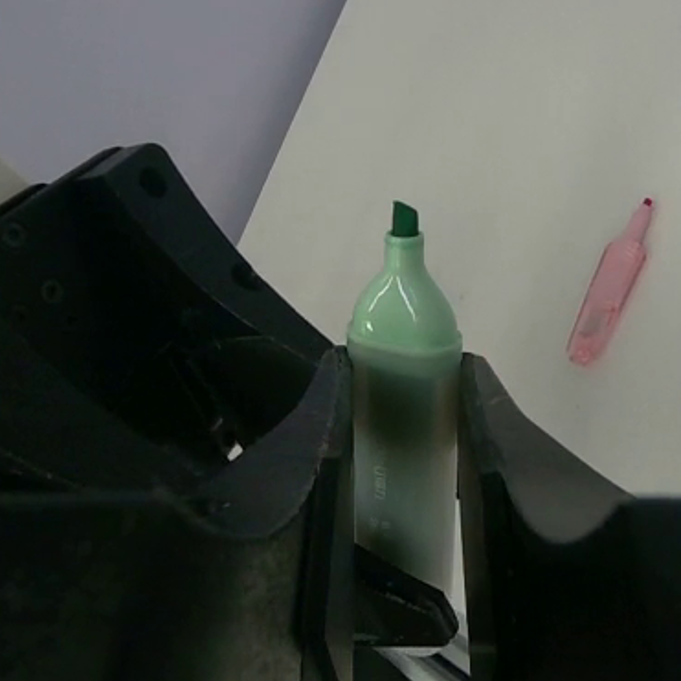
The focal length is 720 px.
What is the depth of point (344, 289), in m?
0.62
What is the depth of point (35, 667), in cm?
3.0
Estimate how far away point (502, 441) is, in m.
0.10
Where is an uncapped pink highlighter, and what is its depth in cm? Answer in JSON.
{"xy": [610, 305], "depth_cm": 45.8}
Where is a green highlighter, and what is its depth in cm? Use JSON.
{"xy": [404, 312], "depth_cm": 13.2}
